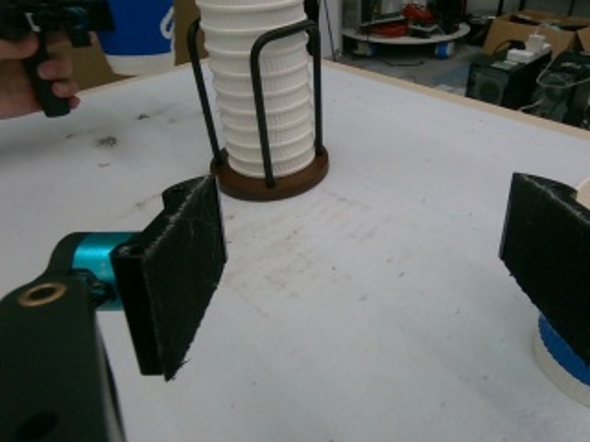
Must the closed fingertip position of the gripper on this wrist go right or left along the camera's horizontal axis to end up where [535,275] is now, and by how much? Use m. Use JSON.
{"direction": "right", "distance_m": 0.039}

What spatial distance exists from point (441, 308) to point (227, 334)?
12.5 centimetres

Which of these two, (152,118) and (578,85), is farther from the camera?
(578,85)

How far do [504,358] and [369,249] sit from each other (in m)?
0.11

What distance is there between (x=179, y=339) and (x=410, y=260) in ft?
0.68

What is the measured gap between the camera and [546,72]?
146.7cm

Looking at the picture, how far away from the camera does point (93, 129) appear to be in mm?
477

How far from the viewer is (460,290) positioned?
24.0 cm

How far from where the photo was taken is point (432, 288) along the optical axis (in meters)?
0.24

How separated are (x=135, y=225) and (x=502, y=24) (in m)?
2.65

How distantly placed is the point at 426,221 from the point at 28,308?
270mm

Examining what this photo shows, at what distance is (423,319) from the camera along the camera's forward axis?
0.740ft

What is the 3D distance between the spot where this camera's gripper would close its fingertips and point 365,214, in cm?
20.0

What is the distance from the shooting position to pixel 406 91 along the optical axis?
1.680 ft

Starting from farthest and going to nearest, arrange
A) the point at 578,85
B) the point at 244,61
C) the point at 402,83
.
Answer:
the point at 578,85 → the point at 402,83 → the point at 244,61

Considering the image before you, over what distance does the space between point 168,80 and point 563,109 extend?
1513 millimetres

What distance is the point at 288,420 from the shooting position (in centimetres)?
18.8

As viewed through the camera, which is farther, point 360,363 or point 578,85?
point 578,85

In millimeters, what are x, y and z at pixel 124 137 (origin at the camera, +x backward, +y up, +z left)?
(-456, 92, 184)

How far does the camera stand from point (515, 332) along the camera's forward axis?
21.2 centimetres

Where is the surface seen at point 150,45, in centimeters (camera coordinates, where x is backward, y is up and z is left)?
(-36.7, 15.6, 12.7)

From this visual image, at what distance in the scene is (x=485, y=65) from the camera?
1.46 m

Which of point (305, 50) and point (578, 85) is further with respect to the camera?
point (578, 85)

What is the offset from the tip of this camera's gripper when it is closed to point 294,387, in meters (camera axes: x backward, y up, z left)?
(-0.090, -0.077, 0.019)

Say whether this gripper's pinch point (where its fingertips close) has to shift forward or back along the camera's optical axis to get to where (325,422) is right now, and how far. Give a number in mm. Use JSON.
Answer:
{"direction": "forward", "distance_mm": 74}

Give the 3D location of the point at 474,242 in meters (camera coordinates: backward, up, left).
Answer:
(-0.273, -0.015, -0.128)

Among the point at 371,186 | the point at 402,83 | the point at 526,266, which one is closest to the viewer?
the point at 526,266
